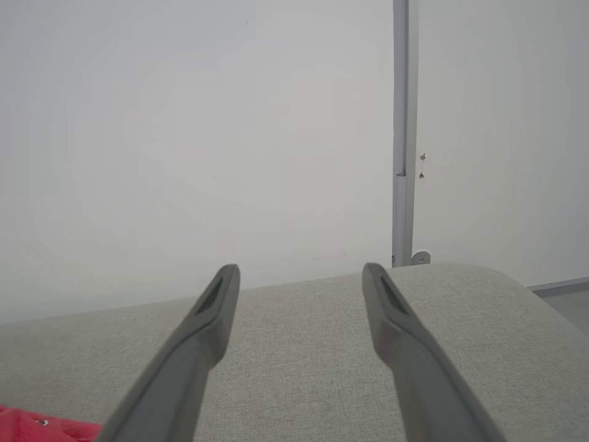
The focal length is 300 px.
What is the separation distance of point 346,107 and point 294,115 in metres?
0.09

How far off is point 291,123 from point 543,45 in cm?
54.6

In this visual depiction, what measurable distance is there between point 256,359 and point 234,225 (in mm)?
306

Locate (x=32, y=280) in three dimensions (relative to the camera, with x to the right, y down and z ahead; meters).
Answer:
(-0.511, 0.116, 0.585)

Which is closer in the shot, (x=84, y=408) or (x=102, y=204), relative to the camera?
(x=84, y=408)

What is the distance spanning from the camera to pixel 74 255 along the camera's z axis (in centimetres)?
57.8

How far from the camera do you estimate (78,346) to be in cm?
39.2

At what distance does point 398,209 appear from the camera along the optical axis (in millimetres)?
685

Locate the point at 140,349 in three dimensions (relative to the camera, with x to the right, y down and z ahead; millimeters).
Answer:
(-187, 156, 370)

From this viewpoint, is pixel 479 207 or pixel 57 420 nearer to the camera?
pixel 57 420

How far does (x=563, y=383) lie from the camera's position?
0.893ft

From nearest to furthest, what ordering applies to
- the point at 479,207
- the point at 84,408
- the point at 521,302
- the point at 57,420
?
the point at 57,420 < the point at 84,408 < the point at 521,302 < the point at 479,207

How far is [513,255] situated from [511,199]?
0.529 ft

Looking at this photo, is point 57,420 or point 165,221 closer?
point 57,420

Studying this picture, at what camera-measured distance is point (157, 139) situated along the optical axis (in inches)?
20.64

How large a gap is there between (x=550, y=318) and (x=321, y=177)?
39.2 centimetres

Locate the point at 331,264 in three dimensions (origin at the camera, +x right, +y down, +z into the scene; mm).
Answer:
(79, 93, 651)

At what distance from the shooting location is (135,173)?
21.22 inches

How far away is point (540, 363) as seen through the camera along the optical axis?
295mm

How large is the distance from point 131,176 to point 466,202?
2.334 ft

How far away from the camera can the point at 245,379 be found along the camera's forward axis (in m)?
0.31

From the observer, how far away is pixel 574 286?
881mm

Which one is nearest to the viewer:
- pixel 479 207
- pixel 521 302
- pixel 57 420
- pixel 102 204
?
pixel 57 420
